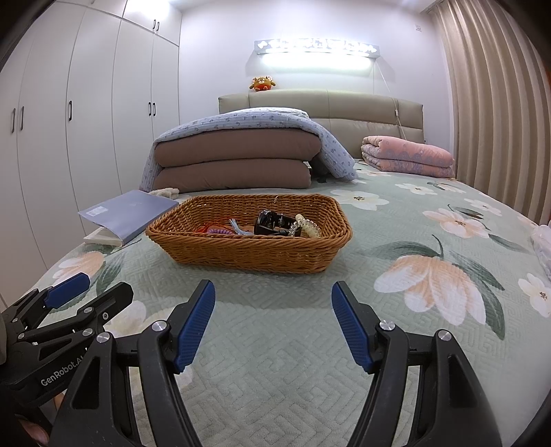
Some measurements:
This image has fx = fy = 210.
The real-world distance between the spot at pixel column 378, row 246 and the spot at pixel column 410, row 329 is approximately 7.2 in.
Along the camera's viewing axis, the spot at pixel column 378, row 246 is 13.0 in out.
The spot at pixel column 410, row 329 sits 6.6 in from the camera.
